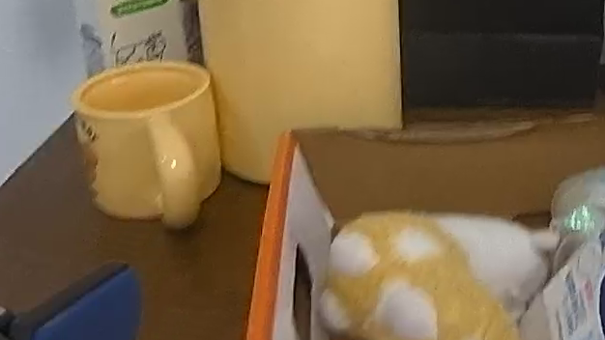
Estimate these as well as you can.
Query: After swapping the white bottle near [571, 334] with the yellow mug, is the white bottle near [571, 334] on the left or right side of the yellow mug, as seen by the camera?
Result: Left
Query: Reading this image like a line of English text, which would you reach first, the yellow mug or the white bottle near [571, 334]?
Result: The yellow mug
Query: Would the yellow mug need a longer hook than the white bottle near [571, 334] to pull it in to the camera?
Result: Yes
